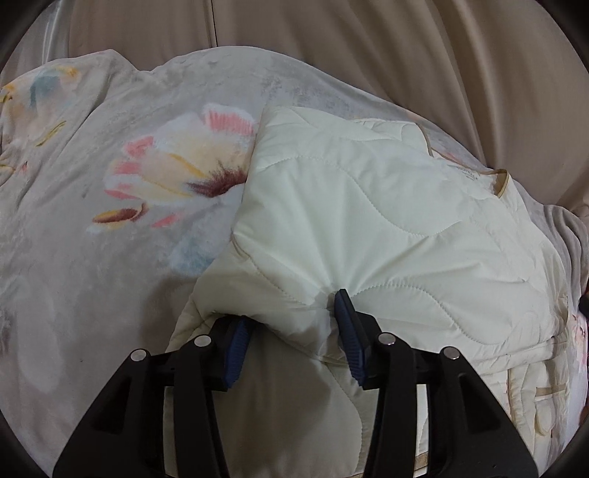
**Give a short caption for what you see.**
Gripper at a folded cream quilted garment

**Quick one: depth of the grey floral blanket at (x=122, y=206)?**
15.0cm.

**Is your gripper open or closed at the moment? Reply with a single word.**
Open

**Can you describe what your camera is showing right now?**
A padded, cream-coloured garment with stitched quilting lines lies folded on a pale grey fabric printed with a large pink, white and yellow flower. Two black gripper fingers reach in from the bottom and press against the garment. Plain beige fabric hangs or drapes across the background.

